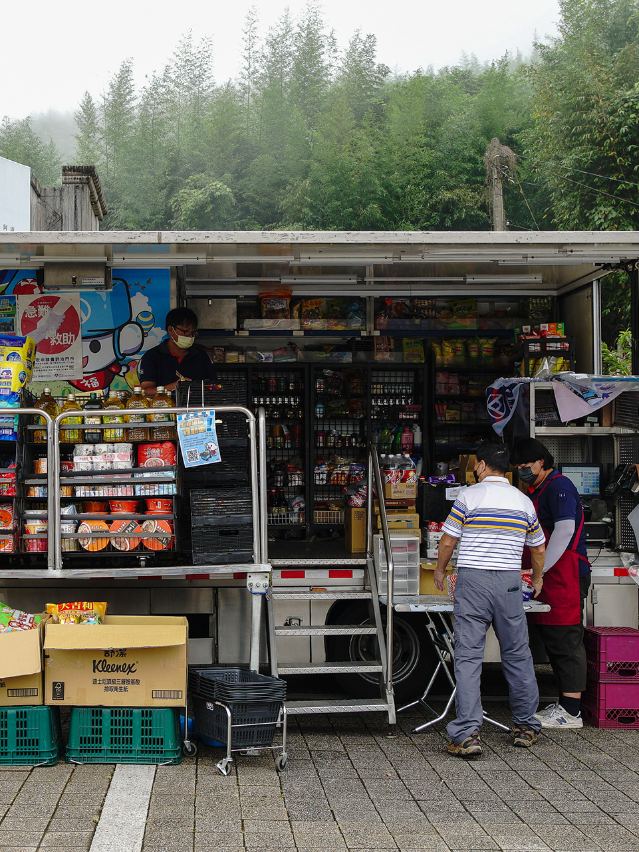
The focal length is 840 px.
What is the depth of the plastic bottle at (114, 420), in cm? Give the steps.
Endpoints: (113, 390), (114, 442)
Physical size ≈ 33.1 cm
Apparent size = √((114 − 113)² + (442 − 390)²) = 52 px
Distance = focal length × physical size / apparent size = 840 × 33.1 / 52 = 534.7 cm
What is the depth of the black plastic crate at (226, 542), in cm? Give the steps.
Endpoints: (191, 545), (252, 544)
Physical size ≈ 37.9 cm
Apparent size = √((252 − 191)² + (545 − 544)²) = 61 px
Distance = focal length × physical size / apparent size = 840 × 37.9 / 61 = 521.9 cm
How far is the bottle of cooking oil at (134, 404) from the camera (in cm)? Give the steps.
Endpoints: (137, 386), (138, 441)
Physical size ≈ 34.8 cm
Apparent size = √((138 − 137)² + (441 − 386)²) = 55 px
Distance = focal length × physical size / apparent size = 840 × 34.8 / 55 = 531.5 cm
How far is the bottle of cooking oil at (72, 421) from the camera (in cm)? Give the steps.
Endpoints: (71, 393), (71, 443)
Physical size ≈ 31.3 cm
Apparent size = 443 − 393 = 50 px
Distance = focal length × physical size / apparent size = 840 × 31.3 / 50 = 525.8 cm
